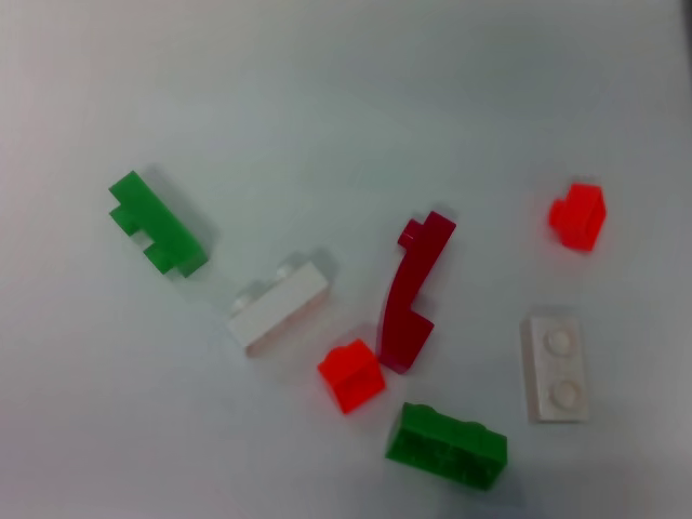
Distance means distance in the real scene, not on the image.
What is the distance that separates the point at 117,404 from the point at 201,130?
0.091 m

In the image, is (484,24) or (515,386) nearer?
(515,386)

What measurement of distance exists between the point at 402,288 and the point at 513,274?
42 millimetres

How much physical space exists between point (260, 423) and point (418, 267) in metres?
0.066

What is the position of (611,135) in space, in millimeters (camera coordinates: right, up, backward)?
(91, 45, -232)

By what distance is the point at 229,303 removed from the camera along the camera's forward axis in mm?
202

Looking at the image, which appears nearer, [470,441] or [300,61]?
[470,441]

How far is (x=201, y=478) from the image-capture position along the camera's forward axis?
187 mm

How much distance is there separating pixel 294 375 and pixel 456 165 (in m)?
0.089

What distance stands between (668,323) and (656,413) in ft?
0.097

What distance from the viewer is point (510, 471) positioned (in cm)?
19.6

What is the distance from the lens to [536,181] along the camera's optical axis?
22.4cm

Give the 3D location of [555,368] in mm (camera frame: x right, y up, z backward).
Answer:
(62, -32, -201)

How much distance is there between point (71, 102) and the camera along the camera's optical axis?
215 mm

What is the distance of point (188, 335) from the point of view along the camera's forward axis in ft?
0.648

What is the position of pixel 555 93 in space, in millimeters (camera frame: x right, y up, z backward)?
(72, 61, -235)

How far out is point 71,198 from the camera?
0.675 ft

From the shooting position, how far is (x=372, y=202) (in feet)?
0.708

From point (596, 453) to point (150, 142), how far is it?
0.558 feet

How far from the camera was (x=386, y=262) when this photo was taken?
211 millimetres
